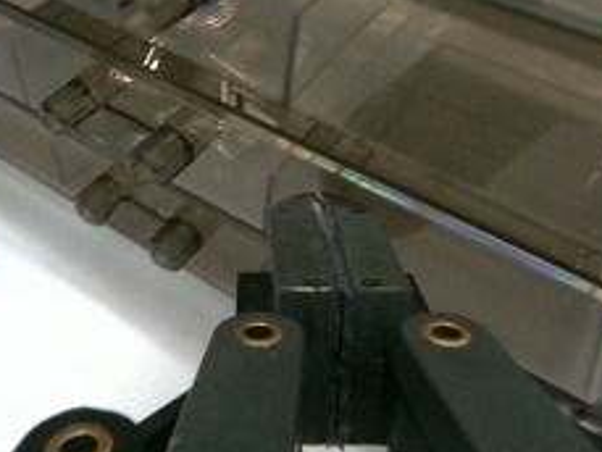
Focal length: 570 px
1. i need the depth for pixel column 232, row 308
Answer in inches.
Roughly 6.1 in from the viewpoint.
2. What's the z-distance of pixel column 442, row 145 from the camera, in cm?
Depth: 9.1 cm.
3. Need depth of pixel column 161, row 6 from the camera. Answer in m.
Approximately 0.092 m.
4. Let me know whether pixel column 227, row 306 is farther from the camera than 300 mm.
No
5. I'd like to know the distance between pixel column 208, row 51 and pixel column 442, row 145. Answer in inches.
Roughly 1.8 in.
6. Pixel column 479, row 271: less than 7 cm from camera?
No
